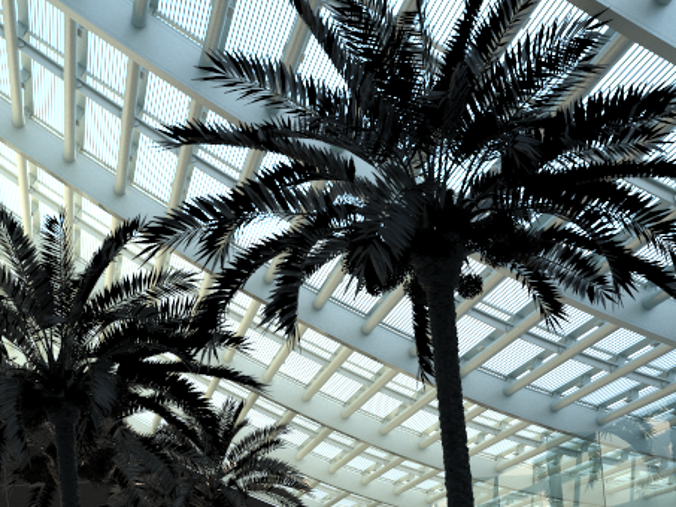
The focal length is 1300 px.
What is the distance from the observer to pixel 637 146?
12847 mm

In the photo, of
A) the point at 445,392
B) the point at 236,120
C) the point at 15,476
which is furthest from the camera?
the point at 15,476

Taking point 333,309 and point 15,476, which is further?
point 333,309

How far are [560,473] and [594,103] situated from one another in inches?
129

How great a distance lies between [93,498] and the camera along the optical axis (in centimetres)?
4048

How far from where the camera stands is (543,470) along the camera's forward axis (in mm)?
12640

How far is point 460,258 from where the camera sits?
39.6 ft

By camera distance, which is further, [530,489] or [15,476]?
[15,476]

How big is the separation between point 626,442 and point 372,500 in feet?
83.7

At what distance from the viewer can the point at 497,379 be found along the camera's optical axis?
2430cm

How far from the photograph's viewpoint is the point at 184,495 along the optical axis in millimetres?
27929

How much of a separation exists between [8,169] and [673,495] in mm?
19330

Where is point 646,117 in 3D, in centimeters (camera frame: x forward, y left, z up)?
(1103, -250, 108)

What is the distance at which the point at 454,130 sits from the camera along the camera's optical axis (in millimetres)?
11292

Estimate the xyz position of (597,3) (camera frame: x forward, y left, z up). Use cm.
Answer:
(1259, -235, 218)

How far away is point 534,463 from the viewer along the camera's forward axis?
42.3 ft

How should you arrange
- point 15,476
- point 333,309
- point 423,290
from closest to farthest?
point 423,290
point 15,476
point 333,309

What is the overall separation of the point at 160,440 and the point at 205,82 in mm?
7292

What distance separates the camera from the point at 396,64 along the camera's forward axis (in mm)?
11619

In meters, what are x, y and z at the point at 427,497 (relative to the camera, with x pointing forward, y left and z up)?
(35.86, -2.42, -6.56)

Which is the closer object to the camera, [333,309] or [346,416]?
[333,309]

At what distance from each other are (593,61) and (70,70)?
9170mm

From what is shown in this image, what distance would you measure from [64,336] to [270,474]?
1308cm
